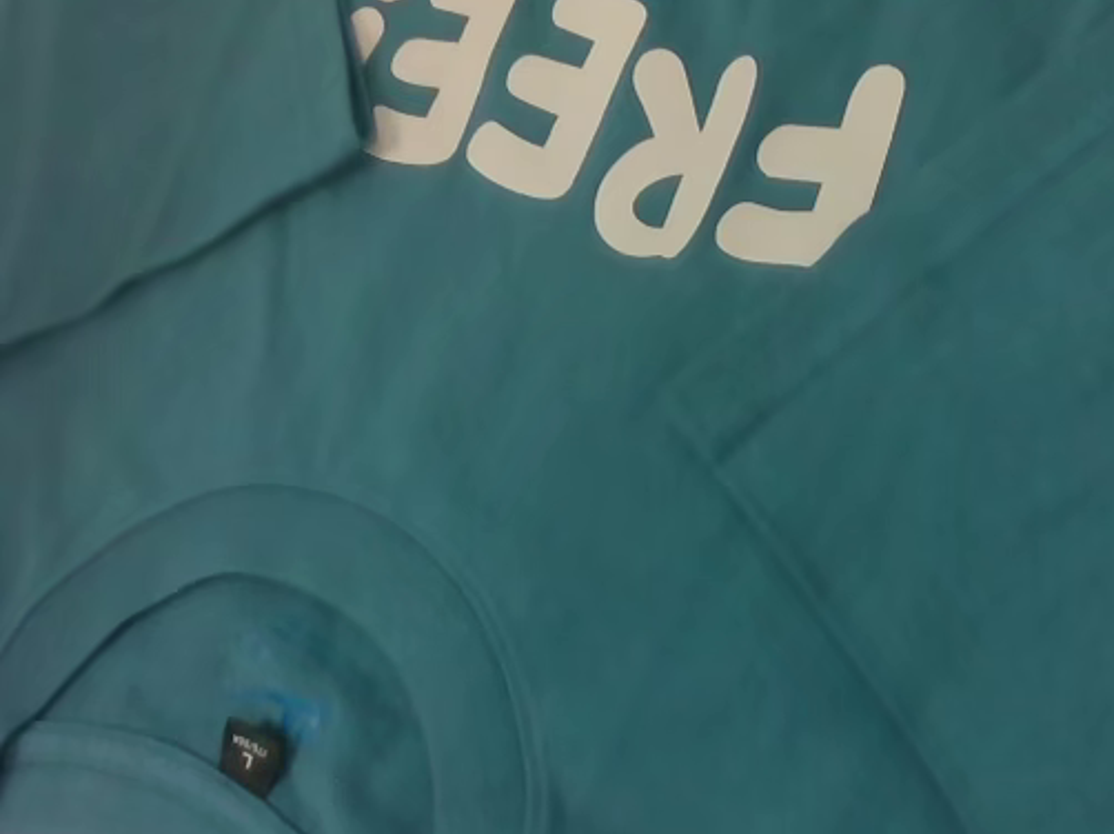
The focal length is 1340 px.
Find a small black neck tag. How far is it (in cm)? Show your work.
Position in the image: (254, 748)
Edges: (246, 785), (259, 726)
Size in the image = √((259 - 246)² + (785 - 726)²) = 60 px
Real size ≈ 1.4 cm
Distance = focal length × real size / size in the image = 1340 × 1.4 / 60 = 31.3 cm
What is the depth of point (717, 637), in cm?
27.9
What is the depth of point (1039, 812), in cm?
24.2
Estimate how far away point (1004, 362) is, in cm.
26.8
